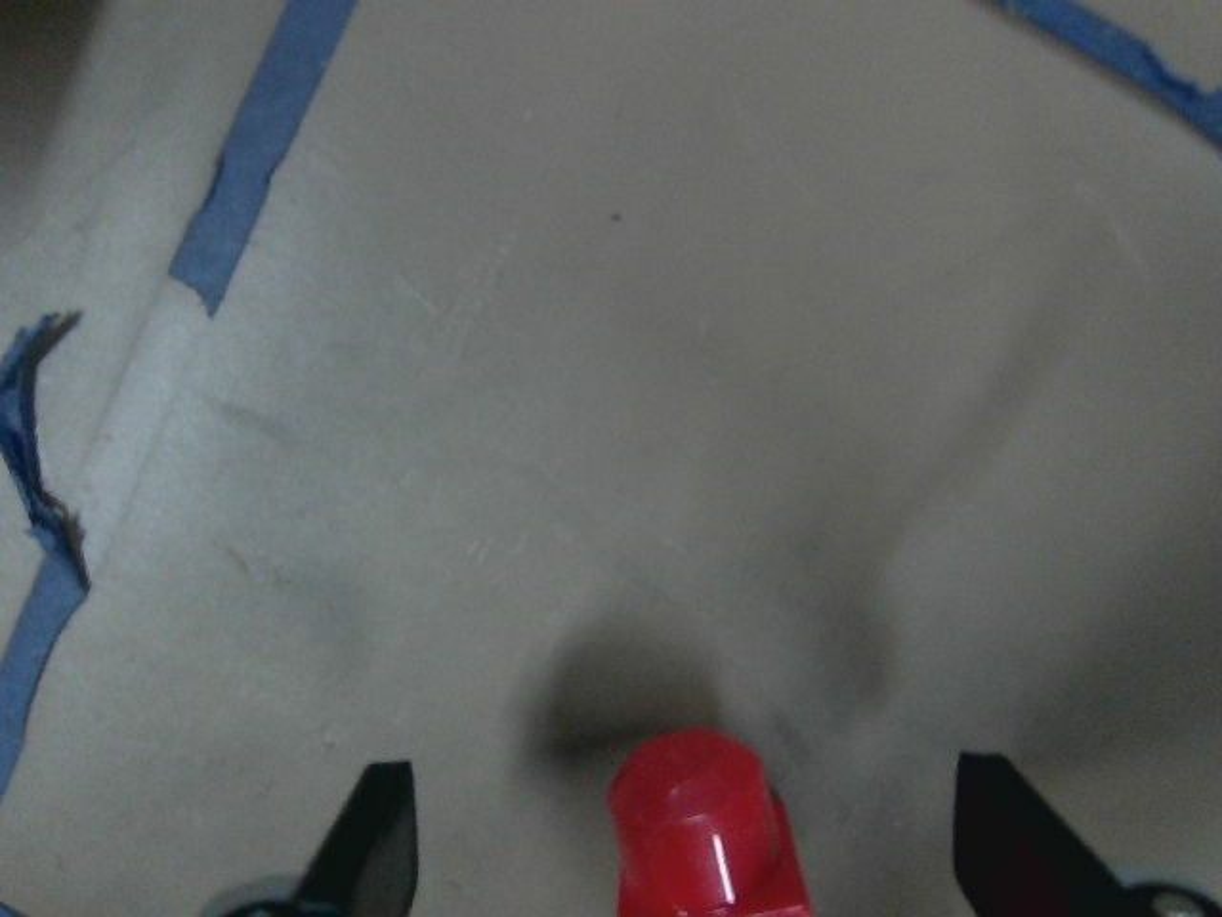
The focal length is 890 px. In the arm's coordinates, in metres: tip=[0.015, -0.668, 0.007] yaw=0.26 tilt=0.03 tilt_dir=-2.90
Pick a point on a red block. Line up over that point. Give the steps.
Red block: pixel (695, 828)
Going straight down, the gripper lands at: (680, 778)
Gap right in the picture: about 0.001 m
Gap up in the picture: about 0.002 m
Picture right, in the arm's axes = (cos(yaw), sin(yaw)) = (cos(0.26), sin(0.26)) = (0.966, 0.257)
Picture up, in the arm's axes = (-sin(yaw), cos(yaw)) = (-0.257, 0.966)
Move = gap right * picture right + gap up * picture up = 0.001 * (0.966, 0.257) + 0.002 * (-0.257, 0.966) = (0.000, 0.002) m
Goal = tip + move = (0.015, -0.668) + (0.000, 0.002) = (0.015, -0.666) m
Length of the move = sqrt(0.000^2 + 0.002^2) = 0.002 m
Lined up before moving (within 0.02 m)? 0.002 < 0.02, so yes
